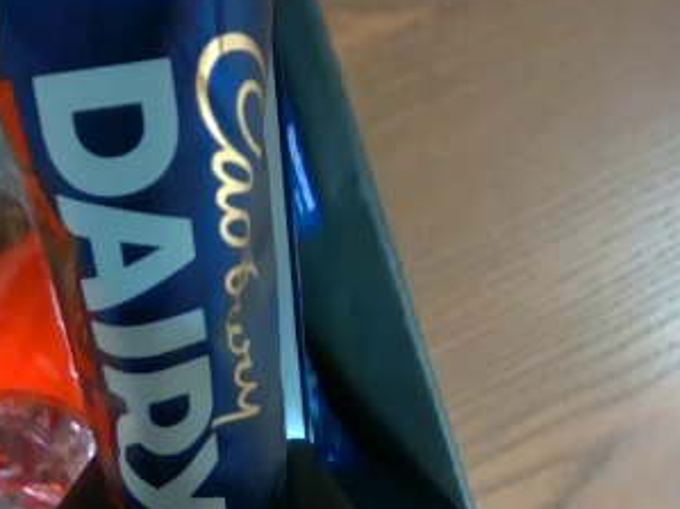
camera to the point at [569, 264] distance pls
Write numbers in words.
two hundred ninety-seven millimetres
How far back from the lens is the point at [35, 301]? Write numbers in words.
one hundred forty-six millimetres
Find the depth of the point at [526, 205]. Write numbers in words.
two hundred eighty-five millimetres
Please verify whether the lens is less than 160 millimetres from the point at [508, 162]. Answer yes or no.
no
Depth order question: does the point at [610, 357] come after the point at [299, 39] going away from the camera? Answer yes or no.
yes
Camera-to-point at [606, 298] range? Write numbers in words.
three hundred eight millimetres
